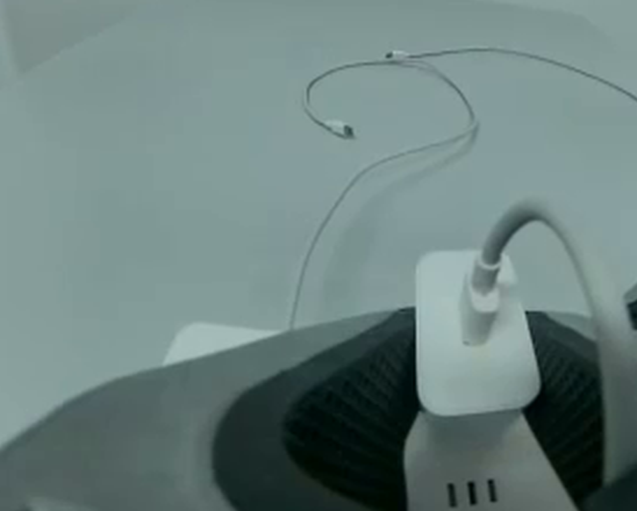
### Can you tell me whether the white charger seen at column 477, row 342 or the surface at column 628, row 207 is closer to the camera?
The white charger seen at column 477, row 342.

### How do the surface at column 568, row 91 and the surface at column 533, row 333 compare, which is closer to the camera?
The surface at column 533, row 333.

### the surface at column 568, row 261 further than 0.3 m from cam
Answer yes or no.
No.

